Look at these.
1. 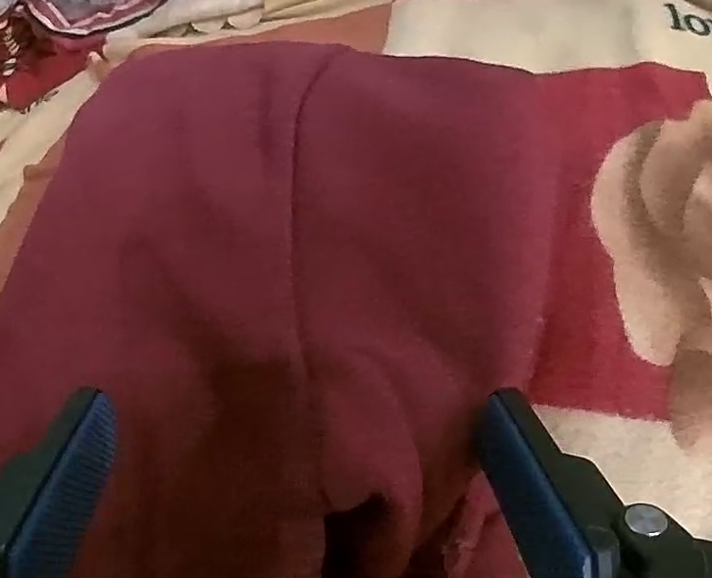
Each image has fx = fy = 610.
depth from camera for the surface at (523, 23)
I'd say 299 mm.

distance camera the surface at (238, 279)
I'd estimate 164 mm.

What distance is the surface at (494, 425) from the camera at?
Depth: 113 mm.

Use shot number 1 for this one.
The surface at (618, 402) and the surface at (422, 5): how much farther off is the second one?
by 174 mm

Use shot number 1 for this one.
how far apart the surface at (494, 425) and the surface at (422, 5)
Around 300 mm.

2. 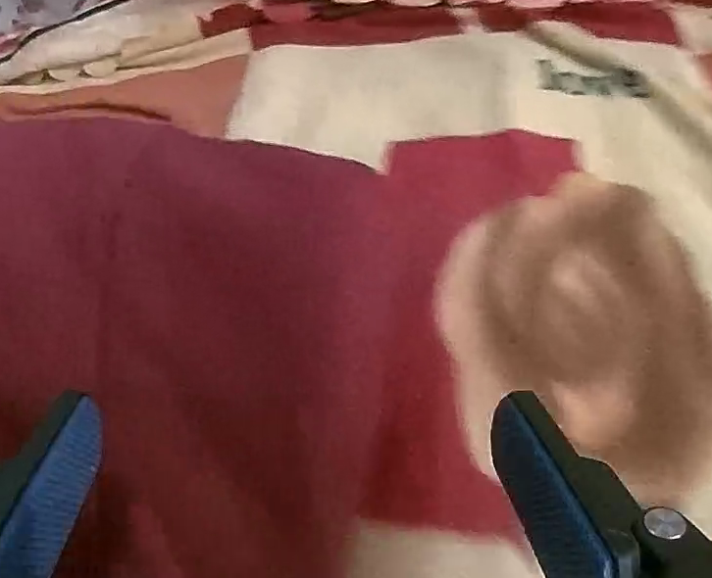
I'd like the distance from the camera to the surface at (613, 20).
Looks like 295 mm.

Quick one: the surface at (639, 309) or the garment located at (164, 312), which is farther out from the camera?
I'd go with the surface at (639, 309).

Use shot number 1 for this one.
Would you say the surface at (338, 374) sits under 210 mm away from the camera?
Yes.

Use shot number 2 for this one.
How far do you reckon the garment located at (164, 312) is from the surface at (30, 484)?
~79 mm

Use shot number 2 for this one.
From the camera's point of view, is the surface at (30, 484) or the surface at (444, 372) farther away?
The surface at (444, 372) is farther.

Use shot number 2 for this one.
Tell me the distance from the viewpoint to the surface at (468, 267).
Roughly 208 mm.

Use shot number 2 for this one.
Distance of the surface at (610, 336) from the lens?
That's 184 mm.

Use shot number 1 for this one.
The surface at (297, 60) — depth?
Its depth is about 209 mm.

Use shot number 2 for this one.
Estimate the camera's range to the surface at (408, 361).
Estimated at 188 mm.

